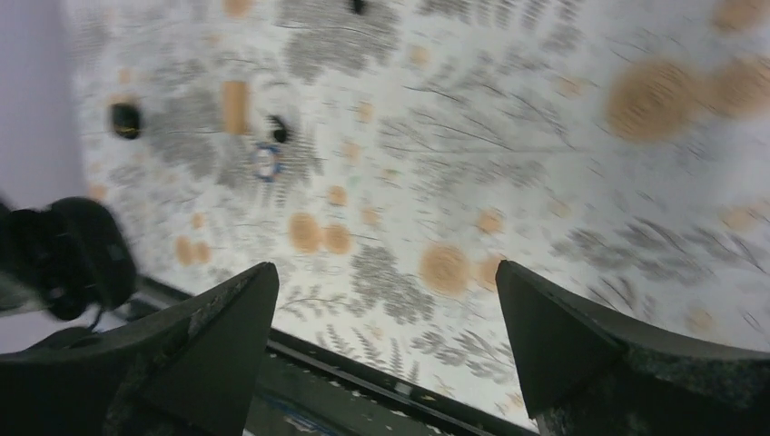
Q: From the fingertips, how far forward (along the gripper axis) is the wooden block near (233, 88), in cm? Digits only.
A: 27.6
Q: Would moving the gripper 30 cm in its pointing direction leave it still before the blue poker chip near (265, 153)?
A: Nope.
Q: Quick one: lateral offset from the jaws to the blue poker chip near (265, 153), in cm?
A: left by 12.2
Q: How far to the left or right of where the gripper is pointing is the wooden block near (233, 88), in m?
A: left by 0.156
